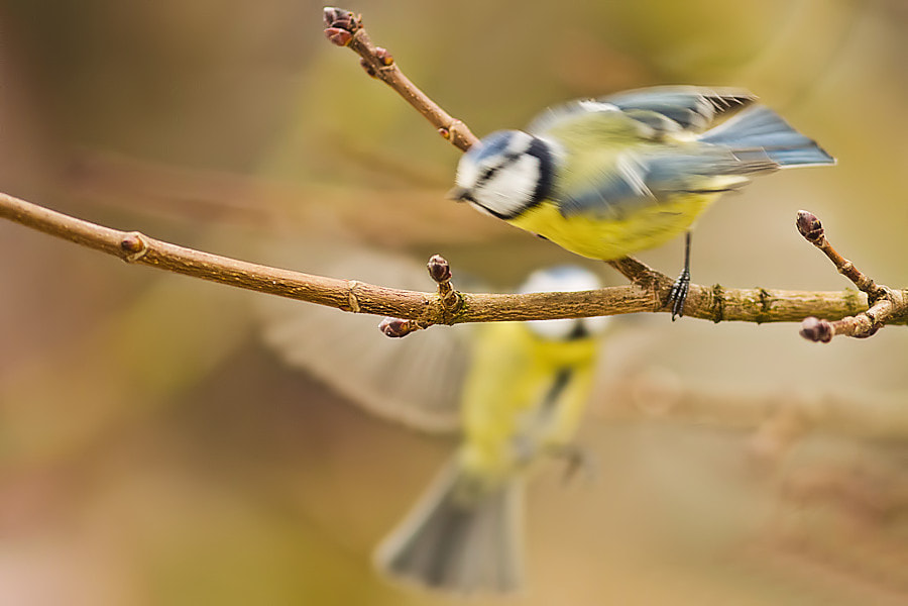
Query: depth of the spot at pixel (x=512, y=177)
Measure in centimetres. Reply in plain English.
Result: Its depth is about 38.0 cm.
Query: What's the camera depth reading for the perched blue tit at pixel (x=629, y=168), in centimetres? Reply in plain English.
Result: Maybe 39.6 cm.
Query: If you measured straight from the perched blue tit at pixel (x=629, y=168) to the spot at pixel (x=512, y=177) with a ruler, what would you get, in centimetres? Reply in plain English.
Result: Straight line: 3.9 cm.
